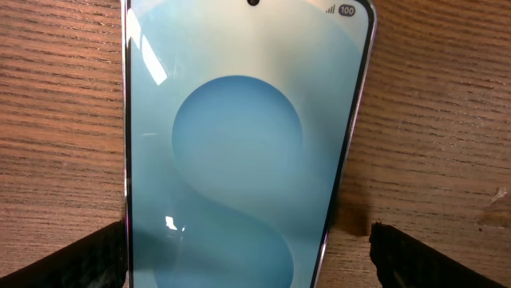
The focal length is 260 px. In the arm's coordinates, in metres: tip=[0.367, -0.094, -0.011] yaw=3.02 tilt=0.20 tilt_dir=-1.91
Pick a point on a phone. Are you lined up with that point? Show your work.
Phone: at (243, 70)
Where the gripper would land: (253, 234)
Gap right in the picture ~ -0.003 m
Gap up in the picture ~ 0.059 m
Picture right, in the arm's axes = (cos(yaw), sin(yaw)) = (cos(3.02), sin(3.02)) = (-0.993, 0.121)
Picture up, in the arm's axes = (-sin(yaw), cos(yaw)) = (-0.121, -0.993)
Move = gap right * picture right + gap up * picture up = -0.003 * (-0.993, 0.121) + 0.059 * (-0.121, -0.993) = (-0.004, -0.059) m
Target = tip + move = (0.367, -0.094) + (-0.004, -0.059) = (0.363, -0.153) m
Length of the move = sqrt((-0.004)**2 + (-0.059)**2) = 0.059 m
Lined up (within 0.02 m)? 0.059 >= 0.02, so no
